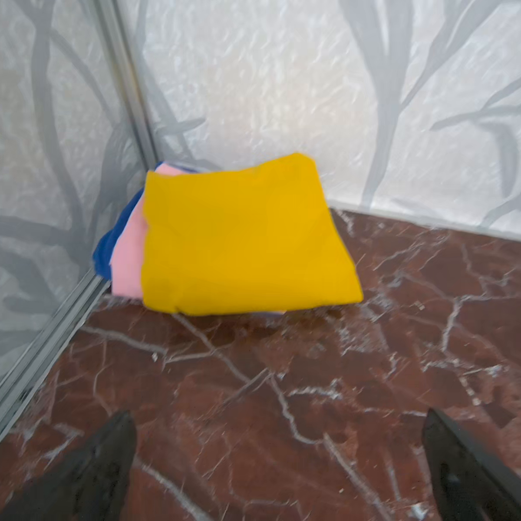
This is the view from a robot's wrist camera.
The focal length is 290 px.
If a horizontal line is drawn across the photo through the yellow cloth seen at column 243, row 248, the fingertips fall below it.
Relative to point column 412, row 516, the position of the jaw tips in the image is higher.
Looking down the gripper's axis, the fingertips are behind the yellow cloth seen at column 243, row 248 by 0.240m.
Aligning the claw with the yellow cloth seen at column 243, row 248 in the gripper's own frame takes 0.035m left and 0.050m down.
